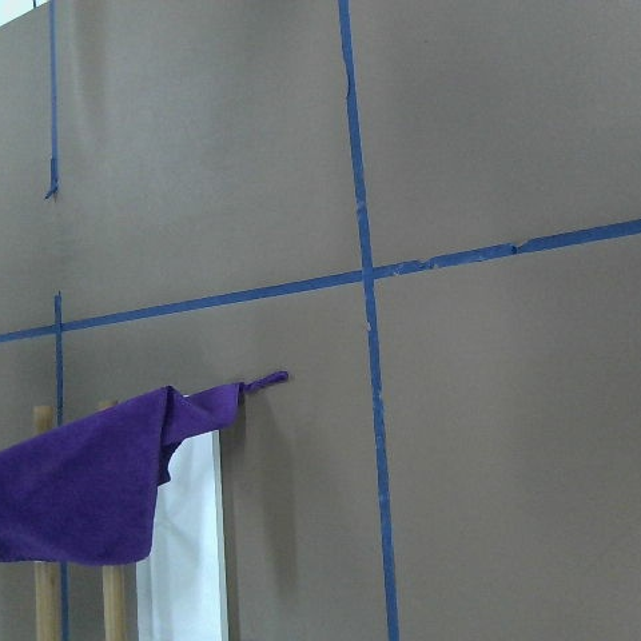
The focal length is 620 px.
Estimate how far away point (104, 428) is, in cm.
52.7
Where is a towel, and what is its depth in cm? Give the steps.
Pixel: (68, 494)
Edges: (103, 410), (151, 535)
Span in the image = √((151 − 103)² + (535 − 410)²) = 134 px
Real span ≈ 11.4 cm
Depth = focal length × real span / span in the image = 620 × 11.4 / 134 = 52.7 cm
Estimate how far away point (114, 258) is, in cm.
67.0
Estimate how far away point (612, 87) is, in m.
0.45
